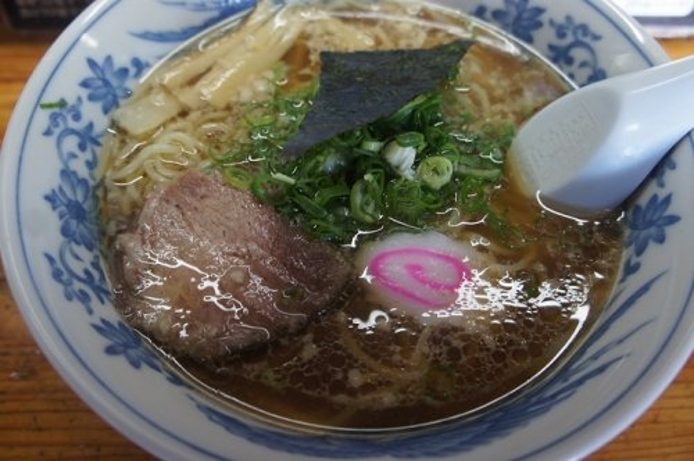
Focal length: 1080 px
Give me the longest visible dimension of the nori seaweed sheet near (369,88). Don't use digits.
seven centimetres
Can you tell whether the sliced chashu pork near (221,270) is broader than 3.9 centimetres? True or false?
true
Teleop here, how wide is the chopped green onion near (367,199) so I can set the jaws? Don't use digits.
one centimetre
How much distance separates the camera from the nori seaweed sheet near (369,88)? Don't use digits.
thirty-five centimetres
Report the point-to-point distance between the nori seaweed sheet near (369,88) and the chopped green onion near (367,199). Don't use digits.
four centimetres
